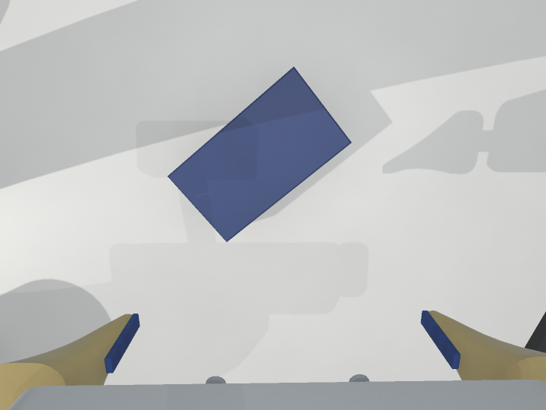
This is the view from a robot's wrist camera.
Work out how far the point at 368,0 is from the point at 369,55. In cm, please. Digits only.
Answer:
3.0
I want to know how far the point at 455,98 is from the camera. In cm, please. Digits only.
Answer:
21.8
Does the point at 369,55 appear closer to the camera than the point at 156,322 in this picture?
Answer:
Yes
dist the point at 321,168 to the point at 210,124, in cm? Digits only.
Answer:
7.6
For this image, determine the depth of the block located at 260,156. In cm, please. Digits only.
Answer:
20.1
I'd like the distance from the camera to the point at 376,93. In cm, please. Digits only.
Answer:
21.8
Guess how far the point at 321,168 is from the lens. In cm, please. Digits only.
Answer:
23.0
